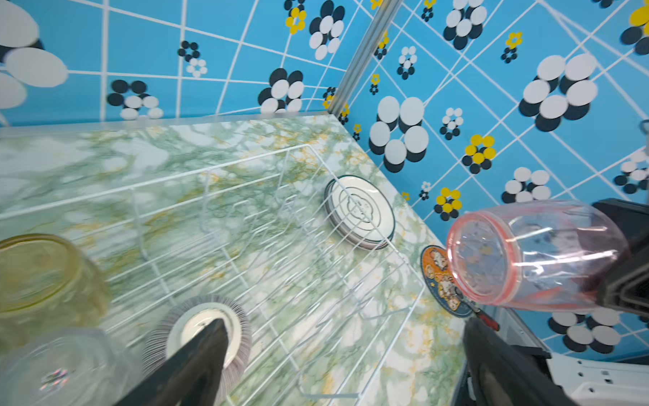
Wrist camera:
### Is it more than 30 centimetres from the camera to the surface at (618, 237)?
no

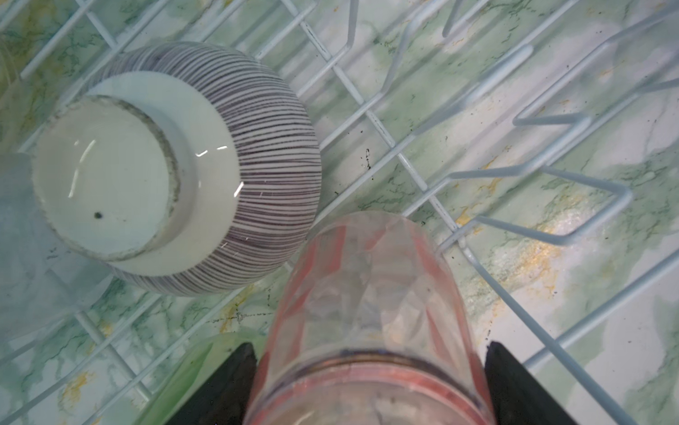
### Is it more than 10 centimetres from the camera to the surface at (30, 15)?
yes

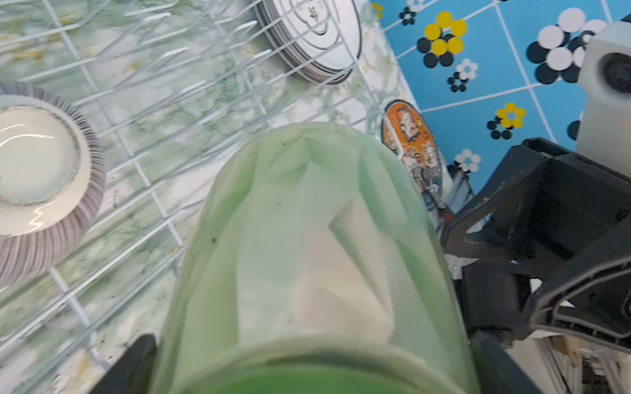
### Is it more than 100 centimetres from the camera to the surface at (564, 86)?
no

